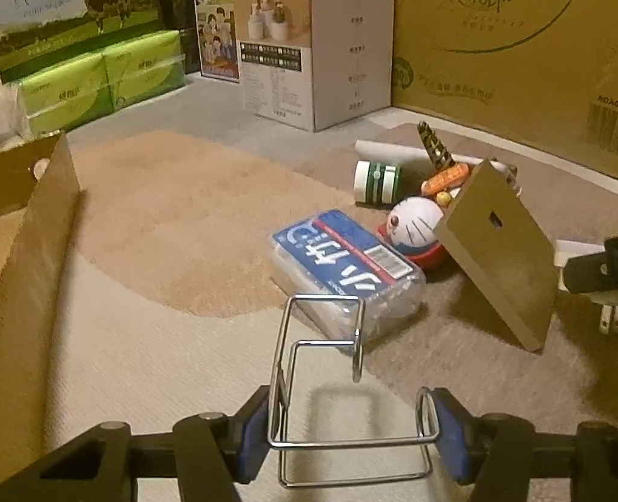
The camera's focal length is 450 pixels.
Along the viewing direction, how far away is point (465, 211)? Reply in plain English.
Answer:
Somewhere near 8.8 inches.
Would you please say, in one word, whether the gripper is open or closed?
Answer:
Open
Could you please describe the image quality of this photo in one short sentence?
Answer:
The photo is a little soft and grainy, but the main objects are still easy to make out.
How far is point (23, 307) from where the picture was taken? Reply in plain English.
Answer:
8.4 inches or so.
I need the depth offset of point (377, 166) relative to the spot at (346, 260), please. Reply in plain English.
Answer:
Just about 3.7 inches.
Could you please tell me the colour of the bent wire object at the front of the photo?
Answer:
The bent wire object is silver.
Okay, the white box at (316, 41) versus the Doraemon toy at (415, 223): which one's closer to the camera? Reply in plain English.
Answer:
The Doraemon toy is closer.
